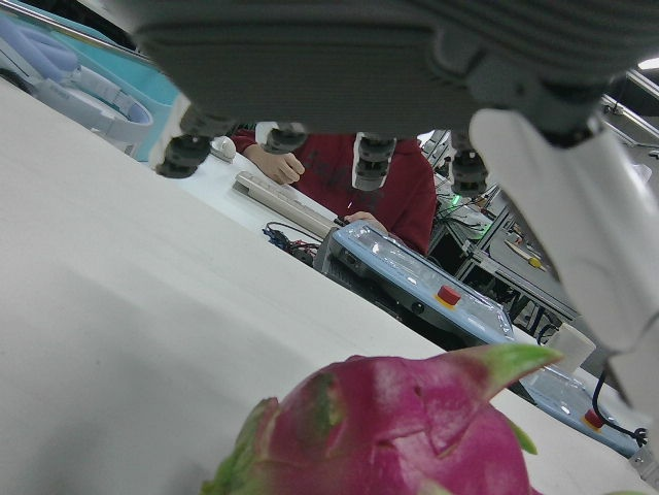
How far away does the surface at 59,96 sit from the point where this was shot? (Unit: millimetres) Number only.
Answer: 512
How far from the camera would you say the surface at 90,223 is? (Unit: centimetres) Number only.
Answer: 34.4
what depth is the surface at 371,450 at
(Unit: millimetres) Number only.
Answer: 157
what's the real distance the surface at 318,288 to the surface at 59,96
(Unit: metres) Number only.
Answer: 0.348
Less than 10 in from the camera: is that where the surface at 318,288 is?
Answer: Nope
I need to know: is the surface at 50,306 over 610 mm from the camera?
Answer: Nope
